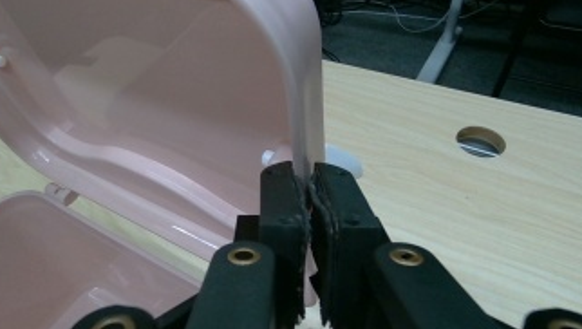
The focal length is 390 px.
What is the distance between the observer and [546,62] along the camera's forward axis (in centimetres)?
159.7

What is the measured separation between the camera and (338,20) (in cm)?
192.8

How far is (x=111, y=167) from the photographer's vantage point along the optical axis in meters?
0.20

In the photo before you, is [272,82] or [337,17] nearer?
[272,82]

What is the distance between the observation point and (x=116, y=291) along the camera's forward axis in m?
0.32

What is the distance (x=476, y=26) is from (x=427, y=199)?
1.72m

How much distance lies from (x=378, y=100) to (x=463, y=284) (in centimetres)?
24.8

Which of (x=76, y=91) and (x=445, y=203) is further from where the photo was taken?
(x=445, y=203)

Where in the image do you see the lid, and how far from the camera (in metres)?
[138,71], 0.159 metres

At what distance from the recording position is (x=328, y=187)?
0.299ft

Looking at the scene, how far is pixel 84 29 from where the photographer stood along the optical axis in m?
0.16

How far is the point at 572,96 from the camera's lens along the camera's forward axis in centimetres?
146.3

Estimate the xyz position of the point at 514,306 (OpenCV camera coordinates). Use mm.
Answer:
(173, 111, 312)

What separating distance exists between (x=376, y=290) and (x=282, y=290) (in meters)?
0.02

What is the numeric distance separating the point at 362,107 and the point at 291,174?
40.6 centimetres

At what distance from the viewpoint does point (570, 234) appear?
0.35 meters

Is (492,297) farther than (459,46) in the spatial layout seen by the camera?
No

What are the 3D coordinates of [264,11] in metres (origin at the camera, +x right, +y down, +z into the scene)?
(-0.005, -0.030, 0.076)
